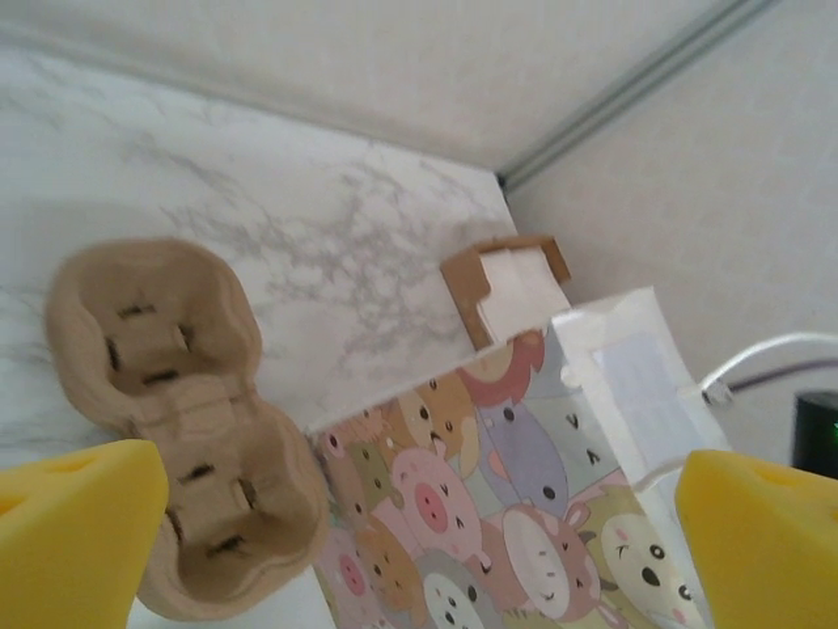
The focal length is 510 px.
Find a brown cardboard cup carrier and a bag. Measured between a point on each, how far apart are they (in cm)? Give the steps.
Brown cardboard cup carrier: at (155, 341), depth ≈ 32.3 cm
Bag: at (502, 494), depth ≈ 23.1 cm
Offset in the image plane ≈ 21.4 cm
Depth offset = 32.3 - 23.1 = 9.2 cm
Straight-line distance = √(offset in the image plane² + depth offset²) = √(21.4² + 9.2²) = 23.3 cm
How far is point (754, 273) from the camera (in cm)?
62.6
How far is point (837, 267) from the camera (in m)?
0.57
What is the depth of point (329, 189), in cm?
54.4
